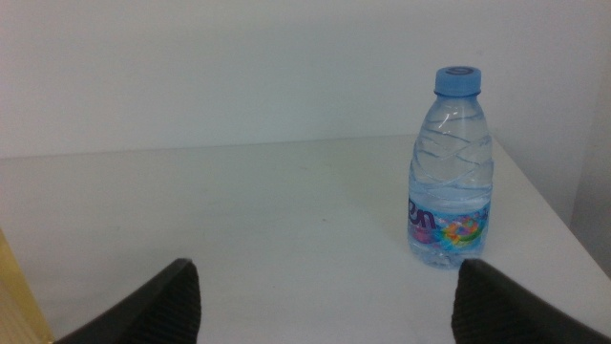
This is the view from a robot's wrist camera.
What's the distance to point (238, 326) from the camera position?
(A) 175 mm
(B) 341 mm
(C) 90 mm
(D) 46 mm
B
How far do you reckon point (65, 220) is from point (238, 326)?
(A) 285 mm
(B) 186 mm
A
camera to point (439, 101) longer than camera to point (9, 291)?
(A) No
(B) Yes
B
